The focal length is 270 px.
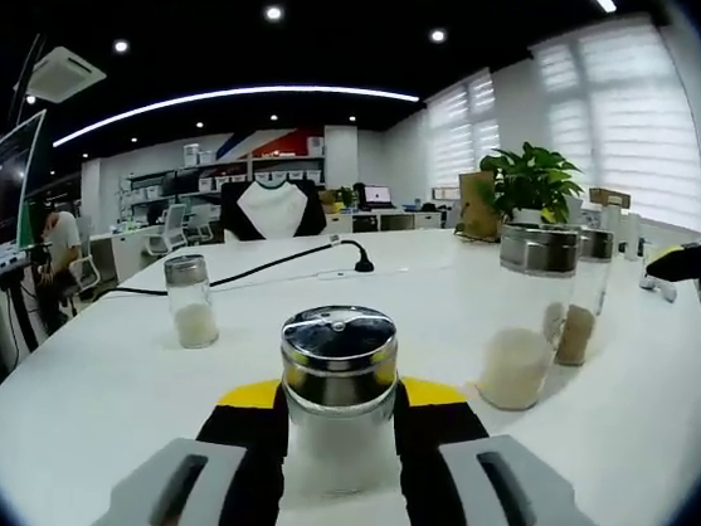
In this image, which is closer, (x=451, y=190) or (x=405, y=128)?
(x=451, y=190)

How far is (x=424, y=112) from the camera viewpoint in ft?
12.586

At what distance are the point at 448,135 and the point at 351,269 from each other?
12.157 feet

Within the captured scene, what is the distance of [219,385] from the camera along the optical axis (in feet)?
0.572

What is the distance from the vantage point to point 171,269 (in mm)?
206

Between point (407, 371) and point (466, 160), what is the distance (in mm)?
3591

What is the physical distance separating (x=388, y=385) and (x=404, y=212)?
3.162 meters

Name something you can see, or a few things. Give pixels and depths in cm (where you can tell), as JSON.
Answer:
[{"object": "seasoning bottle", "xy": [339, 394], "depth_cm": 8.1}, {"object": "small shaker", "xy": [191, 301], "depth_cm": 21.7}, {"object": "black cable", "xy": [272, 266]}, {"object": "potted plant", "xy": [524, 188], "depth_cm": 69.0}]

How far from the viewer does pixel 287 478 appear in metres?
0.101

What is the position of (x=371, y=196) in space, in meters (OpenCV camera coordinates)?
(0.276, -0.847, 3.318)

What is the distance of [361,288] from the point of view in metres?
0.405

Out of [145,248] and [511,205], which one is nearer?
[511,205]

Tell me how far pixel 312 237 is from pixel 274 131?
4.693 meters

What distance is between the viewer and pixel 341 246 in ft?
2.581

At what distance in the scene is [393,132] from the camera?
16.533ft

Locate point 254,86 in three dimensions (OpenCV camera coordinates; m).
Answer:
(-1.285, -2.416, 2.846)

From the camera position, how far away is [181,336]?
221 mm

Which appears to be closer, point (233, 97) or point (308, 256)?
point (308, 256)
